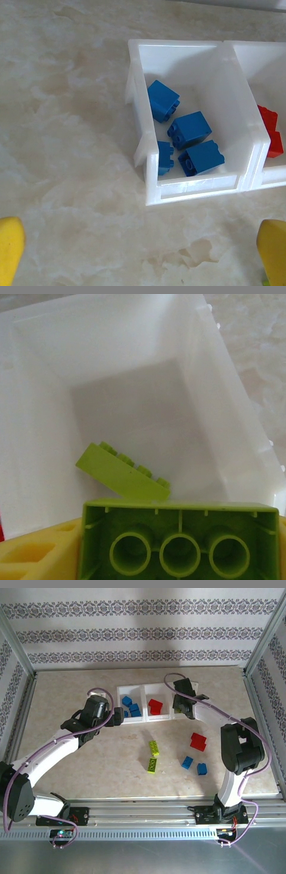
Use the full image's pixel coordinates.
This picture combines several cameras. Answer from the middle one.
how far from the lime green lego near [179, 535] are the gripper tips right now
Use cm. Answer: 2.1 cm
